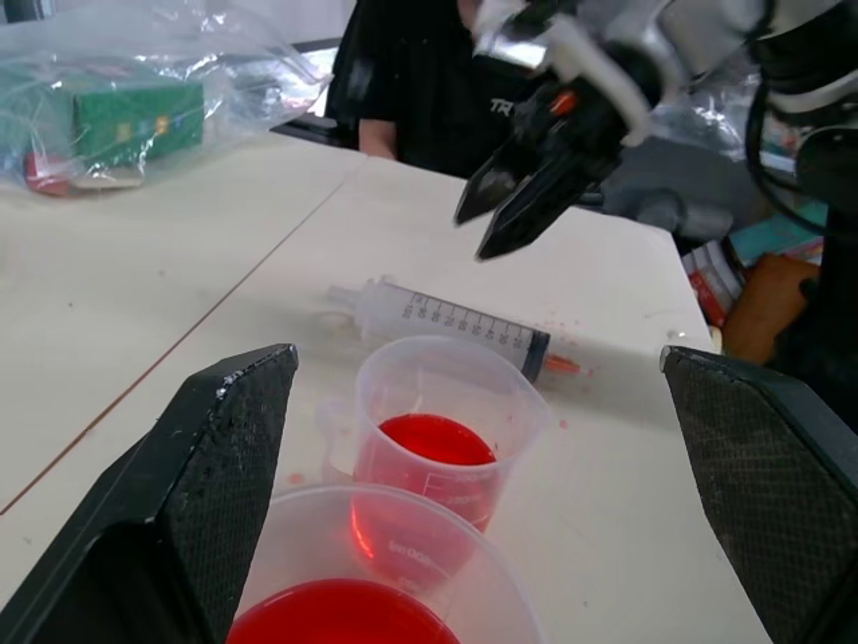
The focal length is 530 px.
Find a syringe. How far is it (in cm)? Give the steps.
Position in the image: (392, 311)
Edge pixels: (329, 296), (547, 353)
Apparent size = √((547 − 329)² + (353 − 296)²) = 225 px
Physical size ≈ 15.9 cm
Depth = focal length × physical size / apparent size = 530 × 15.9 / 225 = 37.5 cm
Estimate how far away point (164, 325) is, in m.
0.325
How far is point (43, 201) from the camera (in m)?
0.416
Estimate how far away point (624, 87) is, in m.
0.250
